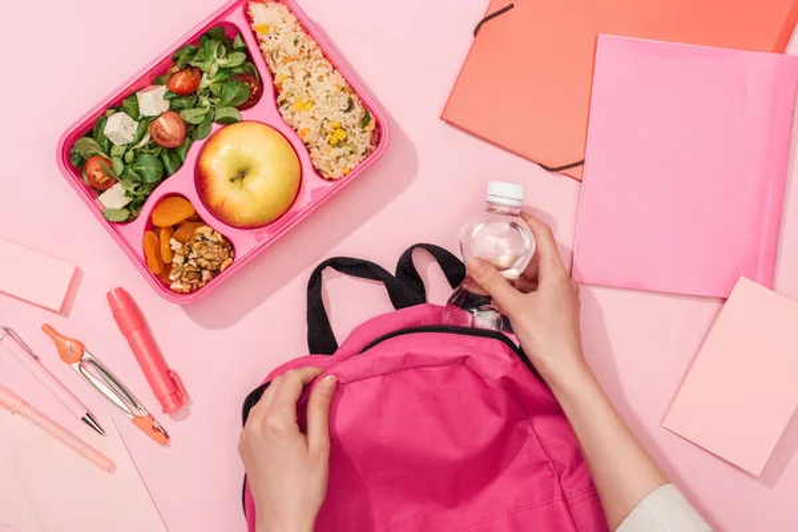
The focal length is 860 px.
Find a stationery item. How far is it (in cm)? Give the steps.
Pixel: (107, 383)
Opposite edges: (43, 326), (166, 442)
Size in pixels = √((166 - 43)² + (442 - 326)²) = 169 px
Real size ≈ 13.2 cm
Depth = focal length · real size / size in pixels = 860 · 13.2 / 169 = 67.2 cm
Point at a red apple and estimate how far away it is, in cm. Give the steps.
Pixel: (248, 174)
Opposite edges: (241, 123), (254, 226)
Size in pixels = √((254 - 241)² + (226 - 123)²) = 104 px
Real size ≈ 7.6 cm
Depth = focal length · real size / size in pixels = 860 · 7.6 / 104 = 62.8 cm
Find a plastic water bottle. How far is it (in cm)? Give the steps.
Pixel: (494, 249)
Opposite edges: (471, 326), (512, 184)
Size in pixels = √((512 - 471)² + (326 - 184)²) = 148 px
Real size ≈ 11.3 cm
Depth = focal length · real size / size in pixels = 860 · 11.3 / 148 = 65.7 cm
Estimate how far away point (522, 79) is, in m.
0.678
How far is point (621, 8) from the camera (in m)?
0.678
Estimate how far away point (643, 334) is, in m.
0.688
